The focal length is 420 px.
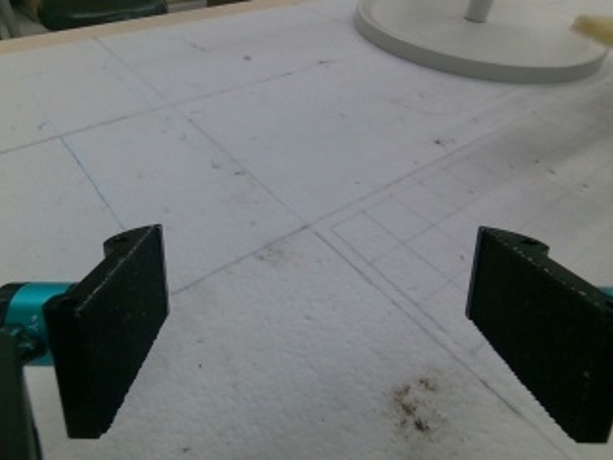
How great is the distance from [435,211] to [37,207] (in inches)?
6.90

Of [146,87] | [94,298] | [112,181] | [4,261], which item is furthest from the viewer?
[146,87]

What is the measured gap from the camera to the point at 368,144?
23.1 cm

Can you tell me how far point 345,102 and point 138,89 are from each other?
0.430 ft

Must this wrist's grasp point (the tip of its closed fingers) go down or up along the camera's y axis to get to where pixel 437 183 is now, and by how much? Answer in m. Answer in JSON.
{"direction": "up", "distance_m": 0.031}

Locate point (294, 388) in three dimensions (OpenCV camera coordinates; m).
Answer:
(-0.004, 0.048, 0.125)

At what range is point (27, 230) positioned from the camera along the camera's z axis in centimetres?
15.9

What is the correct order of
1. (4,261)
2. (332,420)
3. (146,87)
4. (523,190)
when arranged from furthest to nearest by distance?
1. (146,87)
2. (523,190)
3. (4,261)
4. (332,420)

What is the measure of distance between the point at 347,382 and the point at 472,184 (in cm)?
12.9

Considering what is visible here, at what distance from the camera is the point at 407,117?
258 millimetres

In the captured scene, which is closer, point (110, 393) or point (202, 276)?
point (110, 393)

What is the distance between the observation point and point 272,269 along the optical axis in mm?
159

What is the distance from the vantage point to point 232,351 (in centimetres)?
13.2

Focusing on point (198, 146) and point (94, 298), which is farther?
point (198, 146)

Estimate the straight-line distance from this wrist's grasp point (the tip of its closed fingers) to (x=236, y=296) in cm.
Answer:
4.6

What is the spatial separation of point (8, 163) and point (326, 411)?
184 mm

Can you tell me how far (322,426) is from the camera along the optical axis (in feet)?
0.387

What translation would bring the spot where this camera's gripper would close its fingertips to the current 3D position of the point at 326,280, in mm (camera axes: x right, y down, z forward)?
(6, 12, 44)

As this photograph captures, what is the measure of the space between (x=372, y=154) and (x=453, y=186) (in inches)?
1.74

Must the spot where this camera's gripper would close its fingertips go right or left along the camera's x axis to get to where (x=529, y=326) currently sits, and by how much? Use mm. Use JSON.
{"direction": "right", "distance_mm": 42}

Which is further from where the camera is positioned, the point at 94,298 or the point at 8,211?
the point at 8,211

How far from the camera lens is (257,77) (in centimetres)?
28.1

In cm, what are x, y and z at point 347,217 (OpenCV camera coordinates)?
(1.8, -0.5, 18.5)

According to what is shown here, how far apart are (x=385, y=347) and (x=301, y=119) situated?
15.0 cm

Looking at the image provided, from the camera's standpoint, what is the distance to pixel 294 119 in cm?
24.3

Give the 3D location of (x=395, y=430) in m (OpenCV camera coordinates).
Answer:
(0.025, 0.057, 0.120)

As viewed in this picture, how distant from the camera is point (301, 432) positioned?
0.116 meters
